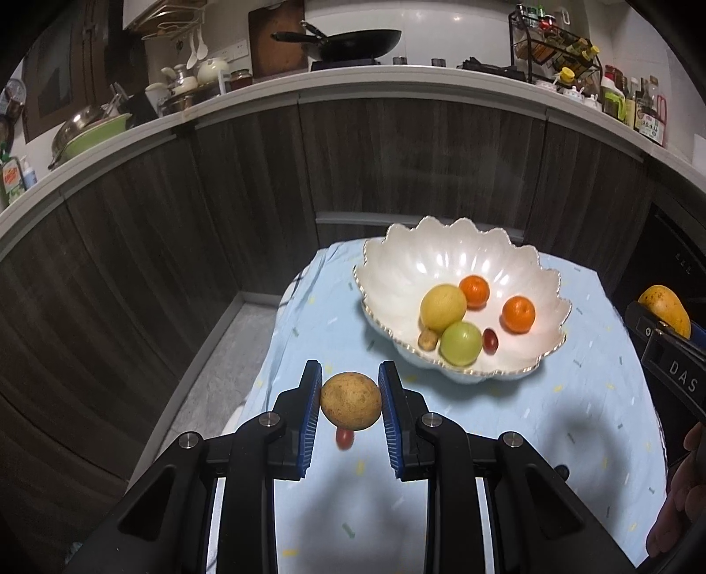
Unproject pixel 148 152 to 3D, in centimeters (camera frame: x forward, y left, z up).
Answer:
(48.8, 53.1, 38.9)

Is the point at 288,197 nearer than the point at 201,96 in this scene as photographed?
Yes

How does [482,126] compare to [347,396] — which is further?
[482,126]

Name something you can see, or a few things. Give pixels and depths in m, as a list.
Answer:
- small dark red fruit (490, 339): 0.292 m
- round tan-brown speckled fruit (351, 401): 0.098 m
- yellow round fruit (442, 307): 0.293 m
- white kitchen counter (353, 77): 0.438 m
- pale blue tablecloth (318, 318): 0.356 m
- small brown fruit (427, 339): 0.296 m

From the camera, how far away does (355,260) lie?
1.463 feet

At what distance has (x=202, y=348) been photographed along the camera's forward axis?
0.85 meters

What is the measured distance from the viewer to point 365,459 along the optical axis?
225 millimetres

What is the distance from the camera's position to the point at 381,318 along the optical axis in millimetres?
313

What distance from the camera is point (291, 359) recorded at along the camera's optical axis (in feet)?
1.02

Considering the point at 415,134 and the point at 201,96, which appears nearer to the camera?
the point at 415,134

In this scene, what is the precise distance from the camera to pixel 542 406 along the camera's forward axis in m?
0.24

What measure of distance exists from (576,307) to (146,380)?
101.4 centimetres

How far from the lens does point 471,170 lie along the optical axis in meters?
0.54

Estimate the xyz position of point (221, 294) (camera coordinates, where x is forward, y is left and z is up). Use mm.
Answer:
(935, 478, 21)

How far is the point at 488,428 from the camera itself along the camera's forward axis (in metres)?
0.23

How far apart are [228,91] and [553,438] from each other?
1.42 m

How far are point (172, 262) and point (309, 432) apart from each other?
2.633ft

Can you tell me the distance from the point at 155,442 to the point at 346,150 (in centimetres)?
100.3
